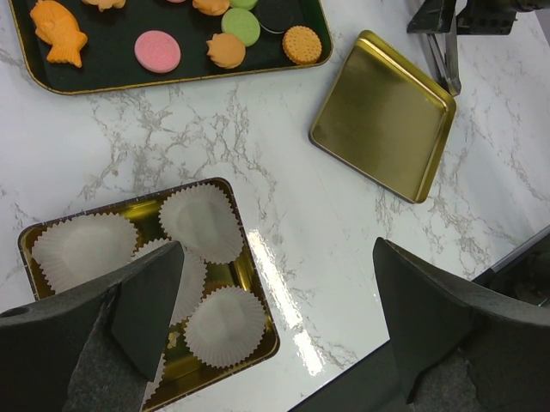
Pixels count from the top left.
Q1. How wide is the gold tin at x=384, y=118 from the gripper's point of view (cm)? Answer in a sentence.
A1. The gold tin at x=384, y=118 is approximately 17.4 cm in width.

